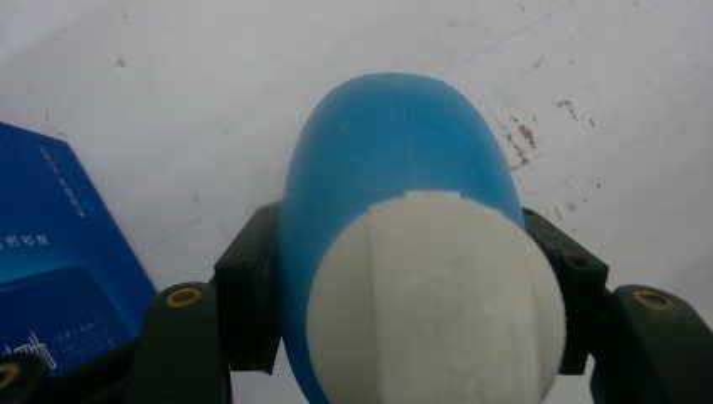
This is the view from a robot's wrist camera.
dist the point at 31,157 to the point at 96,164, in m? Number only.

0.040

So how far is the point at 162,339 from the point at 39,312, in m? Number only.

0.133

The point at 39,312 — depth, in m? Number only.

0.146

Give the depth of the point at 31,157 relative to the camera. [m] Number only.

0.194

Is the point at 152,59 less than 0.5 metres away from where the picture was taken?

Yes

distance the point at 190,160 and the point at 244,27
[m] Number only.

0.093

